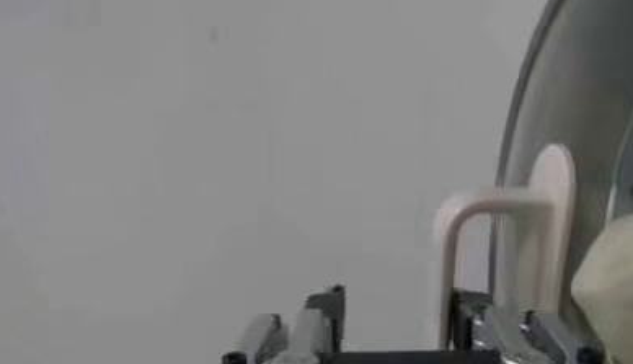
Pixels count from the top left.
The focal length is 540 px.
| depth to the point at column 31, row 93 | 0.57 m |
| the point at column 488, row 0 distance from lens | 0.52 m |
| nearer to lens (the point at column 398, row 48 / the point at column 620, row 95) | The point at column 620, row 95 |
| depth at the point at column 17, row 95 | 0.57 m |
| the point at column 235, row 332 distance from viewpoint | 0.56 m |
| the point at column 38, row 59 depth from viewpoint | 0.57 m |
